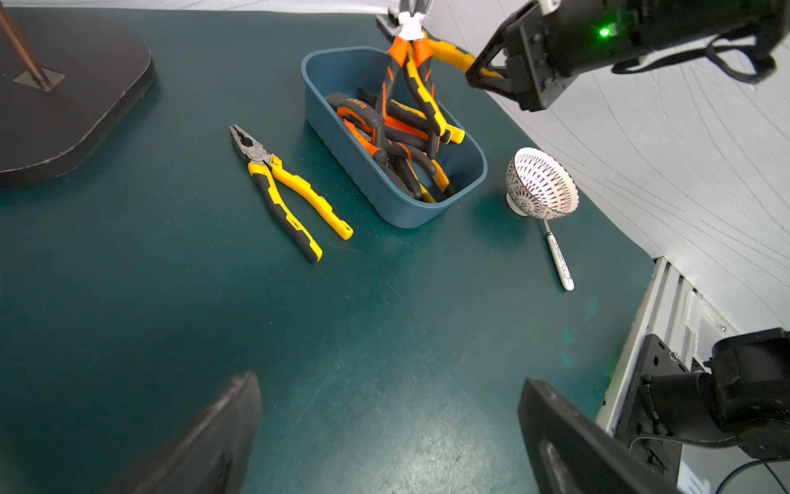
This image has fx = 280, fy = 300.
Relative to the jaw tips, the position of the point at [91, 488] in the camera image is lower.
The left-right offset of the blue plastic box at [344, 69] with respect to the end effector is 63 millimeters to the left.
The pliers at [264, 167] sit 268 millimeters from the gripper's fingertips.
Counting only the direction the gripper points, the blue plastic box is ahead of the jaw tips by 375 millimeters.
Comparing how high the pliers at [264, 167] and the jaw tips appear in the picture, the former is higher.
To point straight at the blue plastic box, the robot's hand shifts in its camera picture up.
